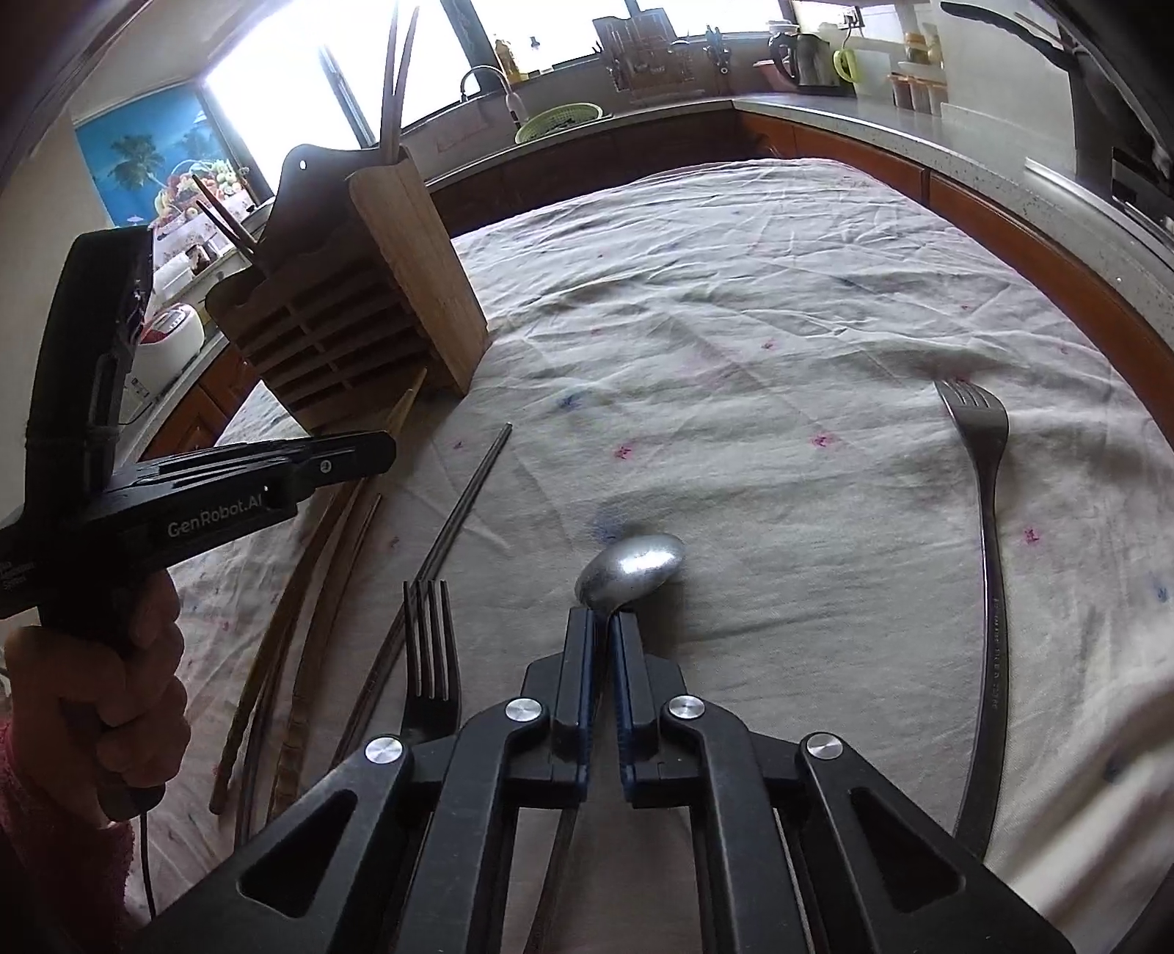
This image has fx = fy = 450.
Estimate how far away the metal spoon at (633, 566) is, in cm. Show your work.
True size: about 3.6 cm
Edges: (577, 598), (680, 540)
Apparent size = sqrt((680 - 577)^2 + (598 - 540)^2) = 118 px
Distance from the camera = focal length * true size / apparent size = 450 * 3.6 / 118 = 13.7 cm
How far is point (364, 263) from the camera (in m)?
0.175
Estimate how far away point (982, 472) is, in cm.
11.3
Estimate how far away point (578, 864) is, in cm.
9.0
